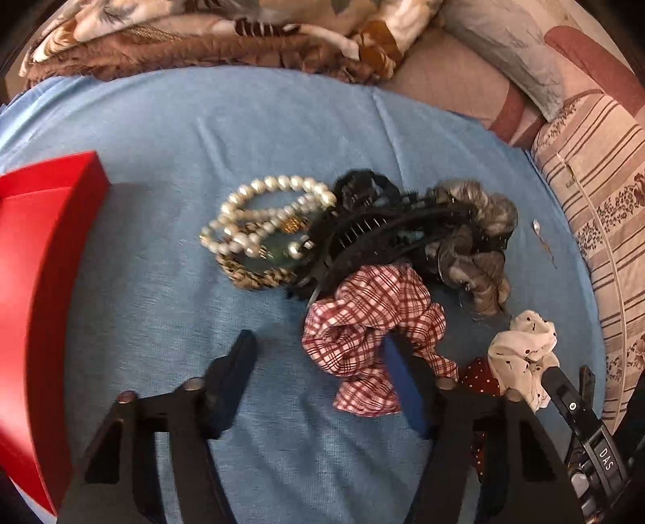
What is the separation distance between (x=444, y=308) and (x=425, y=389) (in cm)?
10.7

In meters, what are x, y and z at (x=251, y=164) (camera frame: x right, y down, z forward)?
(-0.051, -0.078, 0.167)

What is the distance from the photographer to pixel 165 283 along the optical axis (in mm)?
120

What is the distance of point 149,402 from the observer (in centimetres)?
6.1

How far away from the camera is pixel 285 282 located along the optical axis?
13.5 centimetres

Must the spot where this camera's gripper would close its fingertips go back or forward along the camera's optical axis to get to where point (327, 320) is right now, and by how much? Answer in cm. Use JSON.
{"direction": "back", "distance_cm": 3.3}

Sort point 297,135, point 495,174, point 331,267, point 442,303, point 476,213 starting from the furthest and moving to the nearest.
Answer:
point 495,174 > point 297,135 > point 442,303 > point 476,213 > point 331,267

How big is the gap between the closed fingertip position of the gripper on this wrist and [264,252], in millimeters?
54

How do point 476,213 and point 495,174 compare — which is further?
point 495,174

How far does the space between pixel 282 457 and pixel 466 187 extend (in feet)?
0.673

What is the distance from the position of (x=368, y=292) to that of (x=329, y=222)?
0.045 metres

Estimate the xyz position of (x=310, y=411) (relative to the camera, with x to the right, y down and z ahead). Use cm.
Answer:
(-0.5, 7.5, 11.5)

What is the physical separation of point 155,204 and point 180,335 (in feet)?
0.295

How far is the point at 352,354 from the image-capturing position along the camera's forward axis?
104mm

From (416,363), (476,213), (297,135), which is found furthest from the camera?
(297,135)

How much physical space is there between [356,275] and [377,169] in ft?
0.422

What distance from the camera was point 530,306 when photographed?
188 mm

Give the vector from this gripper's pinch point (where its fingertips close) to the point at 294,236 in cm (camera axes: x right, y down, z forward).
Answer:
(-1.6, -5.5, 1.9)

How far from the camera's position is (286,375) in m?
0.120

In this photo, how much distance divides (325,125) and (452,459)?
252 millimetres

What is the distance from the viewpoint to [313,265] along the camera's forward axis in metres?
0.126

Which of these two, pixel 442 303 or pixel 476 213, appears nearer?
pixel 476 213

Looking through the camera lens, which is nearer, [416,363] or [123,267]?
[416,363]

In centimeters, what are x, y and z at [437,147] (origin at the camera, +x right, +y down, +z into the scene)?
(14.3, -14.9, 25.1)

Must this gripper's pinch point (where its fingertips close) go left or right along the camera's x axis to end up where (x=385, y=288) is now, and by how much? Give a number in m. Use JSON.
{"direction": "right", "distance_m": 0.030}

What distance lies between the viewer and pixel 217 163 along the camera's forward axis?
16.0 cm

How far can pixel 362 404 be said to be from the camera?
0.108 m
